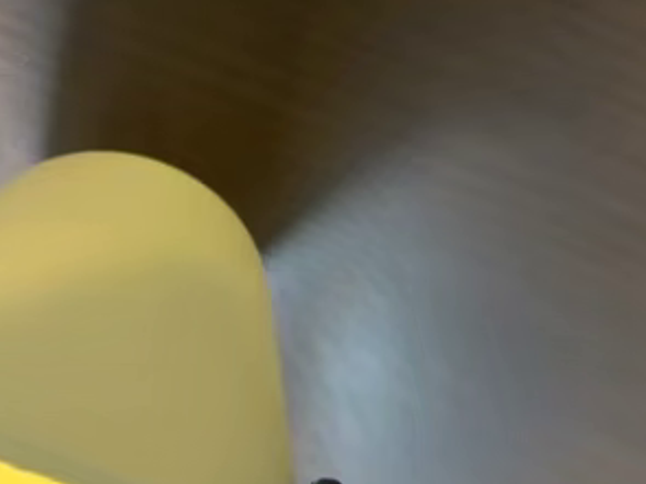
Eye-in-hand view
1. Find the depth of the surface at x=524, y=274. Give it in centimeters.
15.4 centimetres or so.
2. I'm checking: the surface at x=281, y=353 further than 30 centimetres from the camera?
No
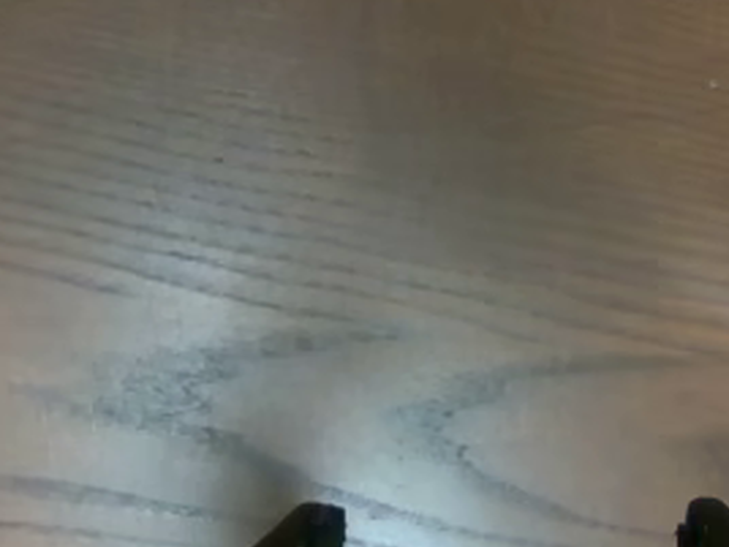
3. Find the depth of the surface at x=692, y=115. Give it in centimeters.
28.1 centimetres or so.
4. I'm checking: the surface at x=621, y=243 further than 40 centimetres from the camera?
No
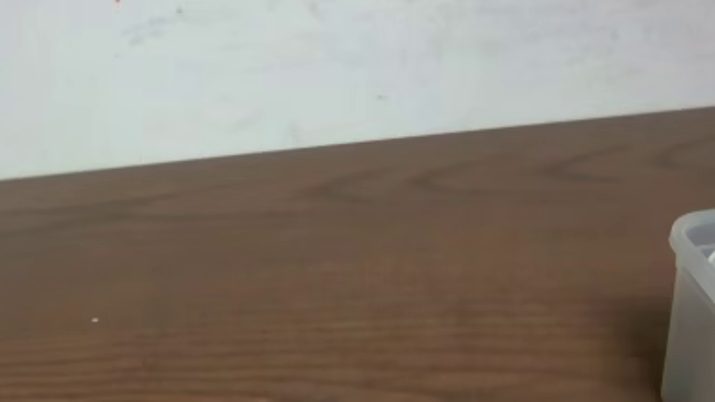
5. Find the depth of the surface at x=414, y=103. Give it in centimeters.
60.0 centimetres or so.
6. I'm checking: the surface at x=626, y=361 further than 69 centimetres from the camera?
No
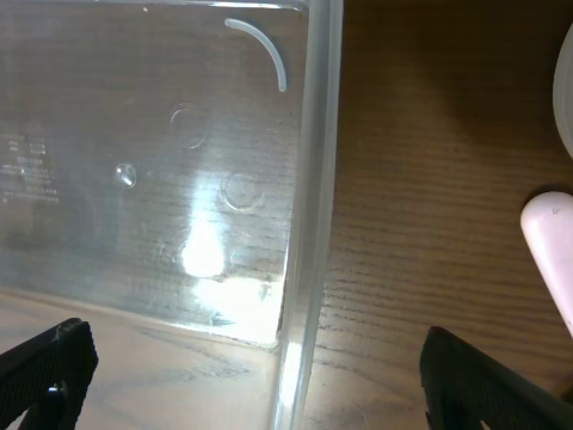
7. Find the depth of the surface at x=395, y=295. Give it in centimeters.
18.6 centimetres or so.
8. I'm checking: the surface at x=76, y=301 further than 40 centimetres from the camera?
No
